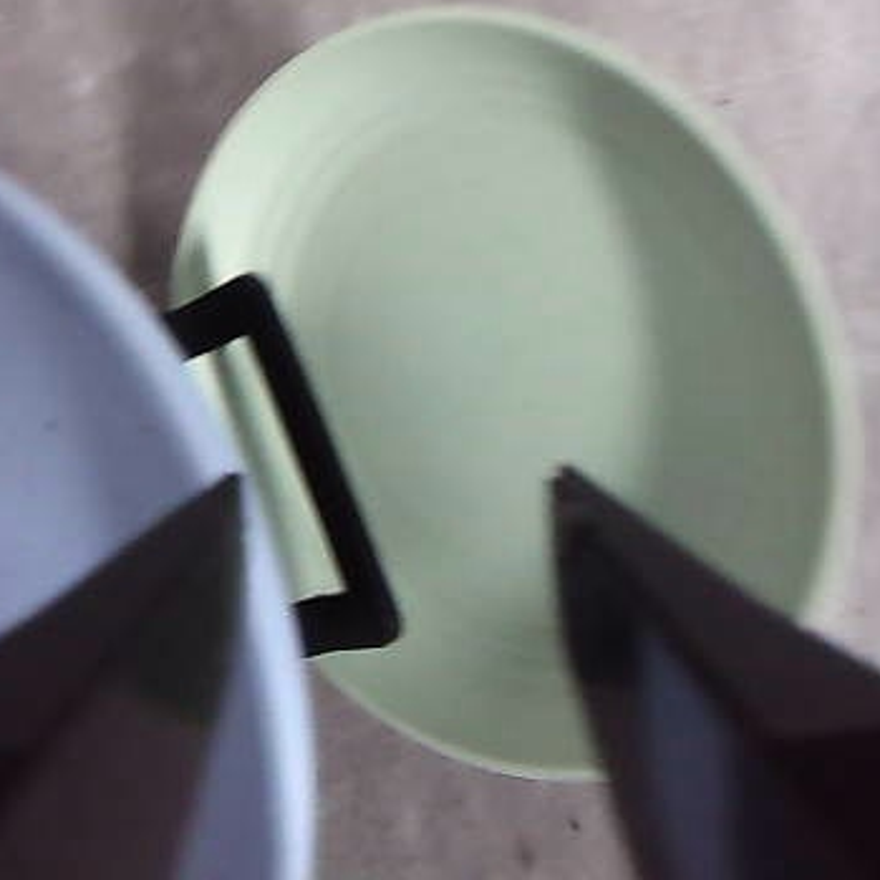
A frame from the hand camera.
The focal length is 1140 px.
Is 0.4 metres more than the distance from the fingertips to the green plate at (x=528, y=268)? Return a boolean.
True
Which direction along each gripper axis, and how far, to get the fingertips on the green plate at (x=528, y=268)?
Right 0.034 metres, down 0.036 metres, forward 0.186 metres
